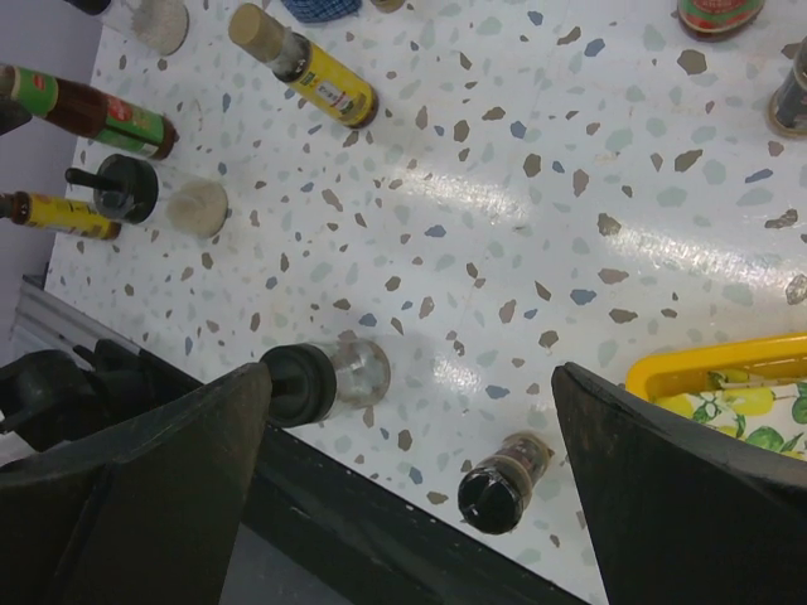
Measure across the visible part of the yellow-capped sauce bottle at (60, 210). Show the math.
Actual span ≈ 3.6 cm
Edges: (57, 229), (63, 198)
Span in the image = √((63 − 57)² + (229 − 198)²) = 32 px
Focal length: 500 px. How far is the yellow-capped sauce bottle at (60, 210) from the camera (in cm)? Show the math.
Depth = focal length × actual span / span in the image = 500 × 3.6 / 32 = 56.2 cm
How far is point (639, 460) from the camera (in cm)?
9.2
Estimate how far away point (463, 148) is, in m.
0.42
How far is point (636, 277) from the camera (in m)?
0.37
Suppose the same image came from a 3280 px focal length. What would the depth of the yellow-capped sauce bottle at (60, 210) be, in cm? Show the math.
Depth = focal length × actual span / span in the image = 3280 × 3.6 / 32 = 369.0 cm
